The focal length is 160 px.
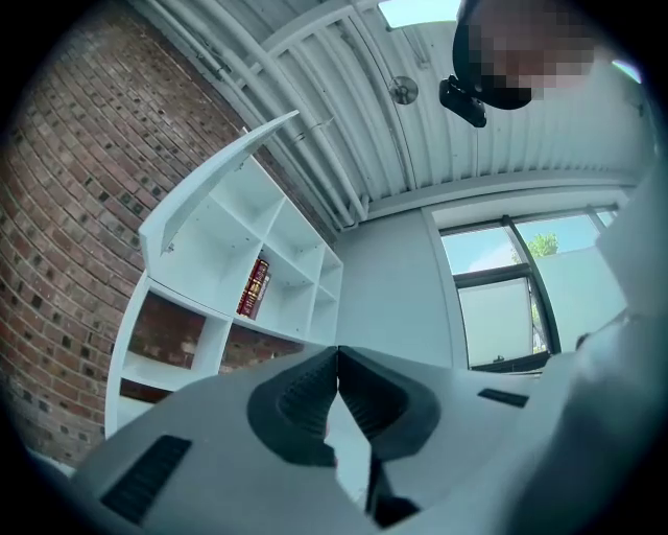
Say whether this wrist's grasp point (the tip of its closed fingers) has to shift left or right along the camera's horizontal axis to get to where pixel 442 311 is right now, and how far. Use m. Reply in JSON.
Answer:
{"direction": "right", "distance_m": 0.750}

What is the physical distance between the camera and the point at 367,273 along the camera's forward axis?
144.3cm

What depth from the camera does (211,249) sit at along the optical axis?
595 mm

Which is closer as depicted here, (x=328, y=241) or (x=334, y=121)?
(x=334, y=121)

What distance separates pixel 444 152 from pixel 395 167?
0.538m

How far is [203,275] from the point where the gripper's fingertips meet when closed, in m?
0.714

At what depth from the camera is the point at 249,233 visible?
57.1cm

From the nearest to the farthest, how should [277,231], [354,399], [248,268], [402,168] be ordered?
1. [354,399]
2. [248,268]
3. [277,231]
4. [402,168]

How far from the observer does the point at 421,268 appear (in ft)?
3.993

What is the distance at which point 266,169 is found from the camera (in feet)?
3.511

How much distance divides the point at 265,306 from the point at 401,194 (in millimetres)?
1754

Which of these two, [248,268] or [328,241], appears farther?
[328,241]

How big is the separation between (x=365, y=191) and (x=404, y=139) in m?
0.712

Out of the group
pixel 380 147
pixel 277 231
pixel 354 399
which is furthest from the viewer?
pixel 380 147

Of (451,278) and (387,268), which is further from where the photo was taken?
(387,268)

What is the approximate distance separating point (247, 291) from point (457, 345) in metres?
1.247

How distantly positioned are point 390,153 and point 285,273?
4.988 ft

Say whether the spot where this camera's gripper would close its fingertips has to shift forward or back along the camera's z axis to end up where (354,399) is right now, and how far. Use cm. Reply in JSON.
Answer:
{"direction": "back", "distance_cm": 2.7}

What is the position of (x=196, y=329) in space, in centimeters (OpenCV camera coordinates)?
(-61.1, 27.8, 53.5)

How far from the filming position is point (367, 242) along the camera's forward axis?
1.647 m

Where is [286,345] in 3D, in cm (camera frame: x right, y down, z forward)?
(-33.1, 53.5, 98.1)

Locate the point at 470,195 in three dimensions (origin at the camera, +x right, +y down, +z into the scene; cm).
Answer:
(141.8, -74.6, 126.8)

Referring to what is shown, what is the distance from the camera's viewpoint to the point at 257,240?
0.605 m

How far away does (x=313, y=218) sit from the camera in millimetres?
1558

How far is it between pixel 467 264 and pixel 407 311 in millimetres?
896

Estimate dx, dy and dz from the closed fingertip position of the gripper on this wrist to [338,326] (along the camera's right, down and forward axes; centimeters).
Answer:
(2.2, 45.5, 118.0)

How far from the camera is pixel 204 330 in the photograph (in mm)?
501
